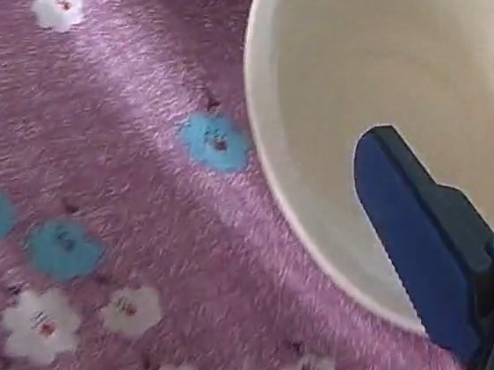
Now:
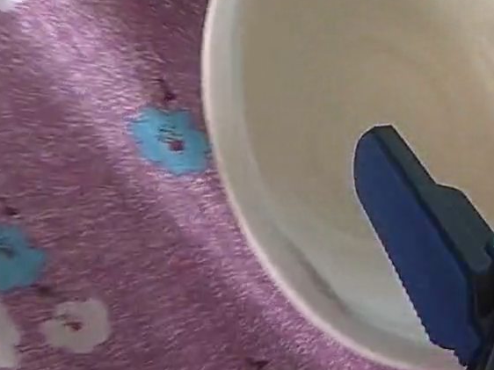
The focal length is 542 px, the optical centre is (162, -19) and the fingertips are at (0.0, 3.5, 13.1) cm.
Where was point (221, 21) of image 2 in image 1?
[258, 37]
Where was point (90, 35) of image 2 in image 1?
[141, 51]
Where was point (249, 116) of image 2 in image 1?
[285, 120]
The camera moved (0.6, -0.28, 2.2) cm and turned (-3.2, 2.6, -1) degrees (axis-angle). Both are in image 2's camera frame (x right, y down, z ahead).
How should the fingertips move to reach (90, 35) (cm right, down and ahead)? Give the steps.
In image 1: (141, 51)
Lens distortion: small
With the camera's turn undone = (141, 51) rotated by (3.2, -2.6, 1) degrees = (116, 20)
Disparity in x = 116 - 90 = 26 px
Pixels from centre = 116 - 162 = -46 px
Depth = (focal length * move right - pixels from centre * move ahead) / disparity = (542 * 0.6 - (-46) * 2.2) / 26 = (325.2 - (-101.2)) / 26 = 426.4 / 26 = 16.4 cm
Right of the camera = (x - centre x) * depth / focal length = (90 - 162) * 16.4 / 542 = -2.2 cm
Down from the camera = (y - centre y) * depth / focal length = (35 - (-19)) * 16.4 / 542 = 1.6 cm
From the fingertips = (right, down, depth) - fingertips = (-2.2, 1.6, 16.4) - (0.0, 3.5, 13.1) = (-2.2, -1.9, 3.3) cm
Is that point where the fingertips would close? no
